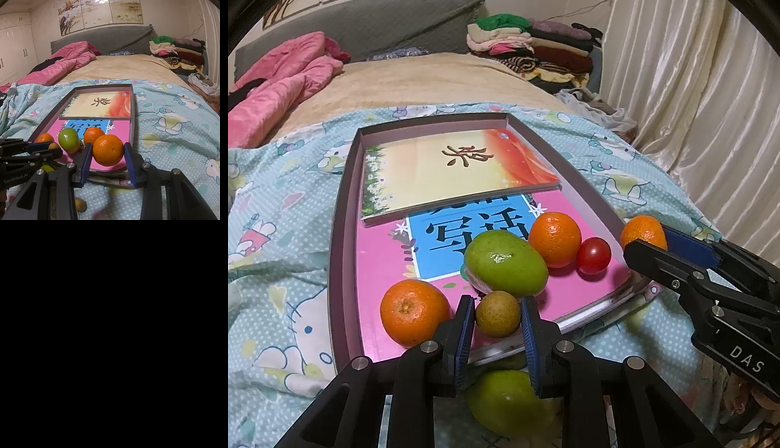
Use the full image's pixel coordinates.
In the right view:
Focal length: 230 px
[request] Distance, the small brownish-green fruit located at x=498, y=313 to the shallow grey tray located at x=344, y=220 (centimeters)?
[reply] I'd say 14.6 centimeters.
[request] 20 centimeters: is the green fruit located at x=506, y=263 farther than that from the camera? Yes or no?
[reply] no
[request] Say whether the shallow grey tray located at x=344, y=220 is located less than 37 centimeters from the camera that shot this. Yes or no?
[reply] yes
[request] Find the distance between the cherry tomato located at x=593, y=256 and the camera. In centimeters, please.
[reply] It's about 16.2 centimeters away.
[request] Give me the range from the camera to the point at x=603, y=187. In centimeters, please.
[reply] That's 26.5 centimeters.
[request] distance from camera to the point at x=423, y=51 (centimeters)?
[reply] Maybe 122.9 centimeters.
